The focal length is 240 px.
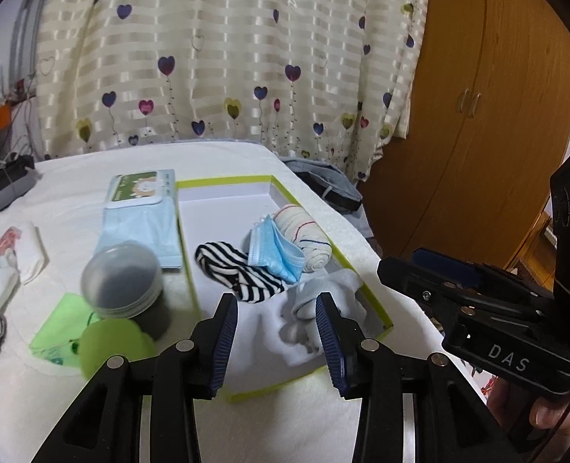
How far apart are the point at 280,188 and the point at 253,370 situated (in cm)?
25.4

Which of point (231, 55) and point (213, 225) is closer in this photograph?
point (213, 225)

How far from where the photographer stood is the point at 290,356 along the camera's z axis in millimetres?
183

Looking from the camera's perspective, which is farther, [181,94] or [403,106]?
[403,106]

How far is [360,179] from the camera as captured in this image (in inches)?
40.50

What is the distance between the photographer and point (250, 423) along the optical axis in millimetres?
133

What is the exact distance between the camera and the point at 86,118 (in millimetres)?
437

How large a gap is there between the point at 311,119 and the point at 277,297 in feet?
2.543

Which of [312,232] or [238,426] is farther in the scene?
[312,232]

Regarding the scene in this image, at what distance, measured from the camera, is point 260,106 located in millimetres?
699

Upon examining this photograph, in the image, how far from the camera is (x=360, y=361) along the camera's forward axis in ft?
0.232

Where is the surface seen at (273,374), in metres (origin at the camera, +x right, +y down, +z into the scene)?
(-0.008, 0.114, 0.168)

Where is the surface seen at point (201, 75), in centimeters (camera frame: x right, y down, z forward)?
(-23.2, -44.9, 55.2)

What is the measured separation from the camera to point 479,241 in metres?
0.657

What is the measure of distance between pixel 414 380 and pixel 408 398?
0.164 metres

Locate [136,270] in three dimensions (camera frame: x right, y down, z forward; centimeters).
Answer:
(-11.1, 2.9, 15.4)

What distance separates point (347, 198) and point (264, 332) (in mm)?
567

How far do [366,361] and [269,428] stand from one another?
12.5 centimetres

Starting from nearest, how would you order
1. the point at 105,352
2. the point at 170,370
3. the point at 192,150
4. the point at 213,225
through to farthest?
the point at 170,370, the point at 105,352, the point at 213,225, the point at 192,150

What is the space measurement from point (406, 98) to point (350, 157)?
0.376m

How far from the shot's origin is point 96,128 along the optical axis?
0.475 m

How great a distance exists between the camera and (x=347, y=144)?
96.9 cm

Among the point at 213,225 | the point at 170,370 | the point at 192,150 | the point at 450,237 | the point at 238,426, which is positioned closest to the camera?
the point at 170,370
